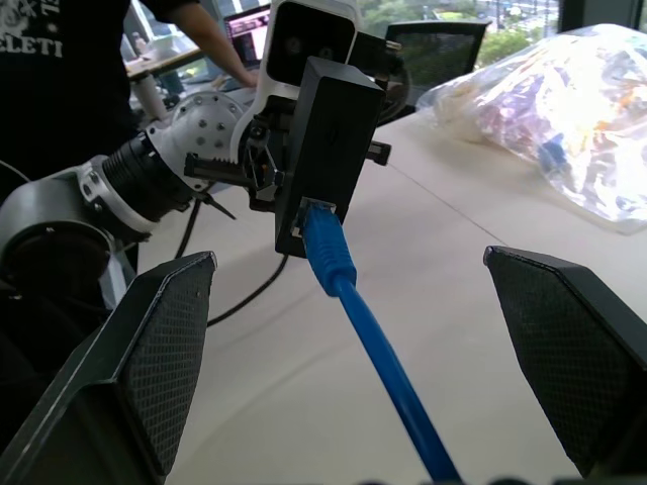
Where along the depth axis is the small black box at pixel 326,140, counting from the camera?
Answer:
13.8 centimeters
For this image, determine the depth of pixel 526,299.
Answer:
8.4 centimeters
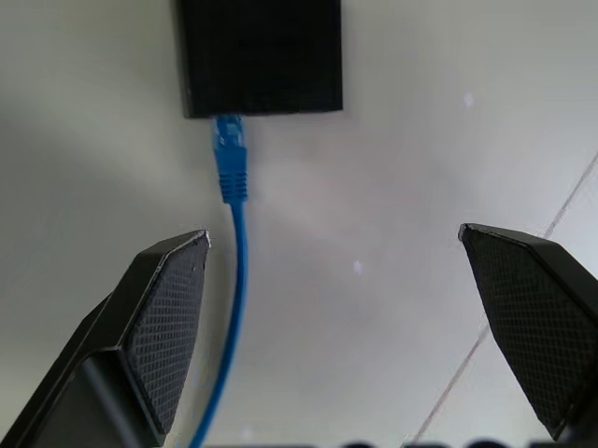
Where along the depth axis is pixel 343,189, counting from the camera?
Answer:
14.7 centimeters
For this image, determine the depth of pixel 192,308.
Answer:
8.8 centimeters
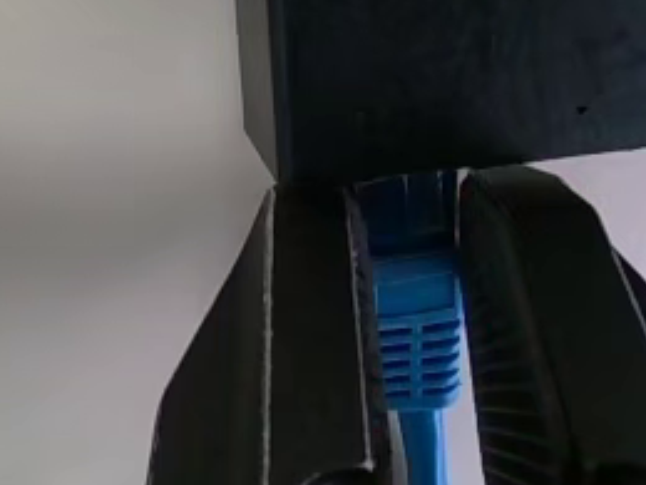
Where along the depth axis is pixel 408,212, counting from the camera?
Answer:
8.8 centimeters
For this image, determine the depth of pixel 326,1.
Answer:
7.4 centimeters
